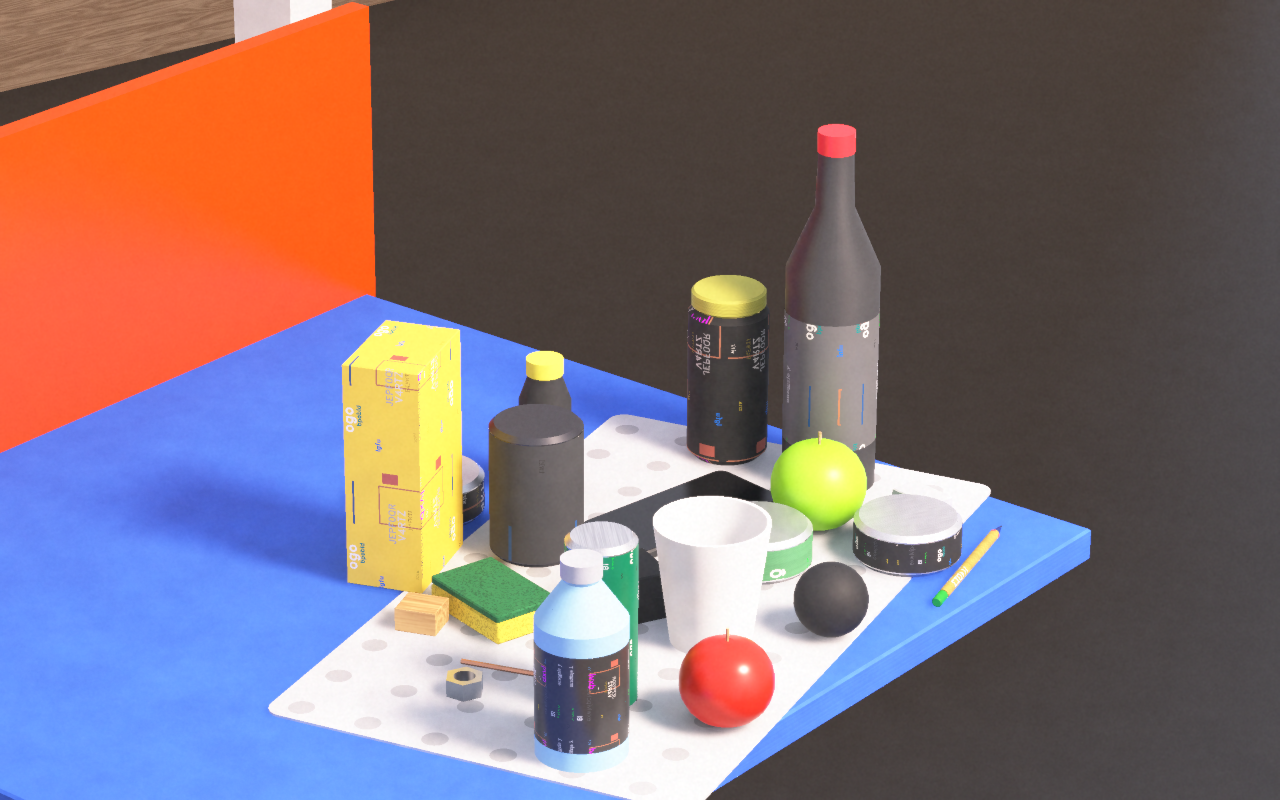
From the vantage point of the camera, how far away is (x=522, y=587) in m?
3.039

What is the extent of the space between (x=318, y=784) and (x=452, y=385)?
0.400 meters

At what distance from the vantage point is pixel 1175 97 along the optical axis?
661.0 cm

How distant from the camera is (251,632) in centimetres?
302.6

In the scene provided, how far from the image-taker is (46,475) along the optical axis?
129.18 inches

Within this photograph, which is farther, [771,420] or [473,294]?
[473,294]

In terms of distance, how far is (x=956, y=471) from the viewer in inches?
207.18

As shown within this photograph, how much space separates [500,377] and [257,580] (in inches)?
17.05

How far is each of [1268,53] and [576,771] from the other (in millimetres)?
4229

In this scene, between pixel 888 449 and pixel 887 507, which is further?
pixel 888 449

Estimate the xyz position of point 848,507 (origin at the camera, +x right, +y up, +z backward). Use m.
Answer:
(0.164, -0.084, -3.159)

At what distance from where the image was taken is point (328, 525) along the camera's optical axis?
3197 millimetres

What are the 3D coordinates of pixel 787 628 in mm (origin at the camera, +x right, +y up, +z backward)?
(111, -172, -3032)

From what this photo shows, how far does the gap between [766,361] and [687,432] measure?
9.2 cm

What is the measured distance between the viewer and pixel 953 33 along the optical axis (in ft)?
22.659

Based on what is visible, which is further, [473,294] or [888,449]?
[473,294]

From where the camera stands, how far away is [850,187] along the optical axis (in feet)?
10.384

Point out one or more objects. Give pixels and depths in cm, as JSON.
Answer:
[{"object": "block", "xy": [421, 614], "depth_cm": 301.2}, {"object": "can", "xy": [534, 482], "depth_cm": 309.1}]
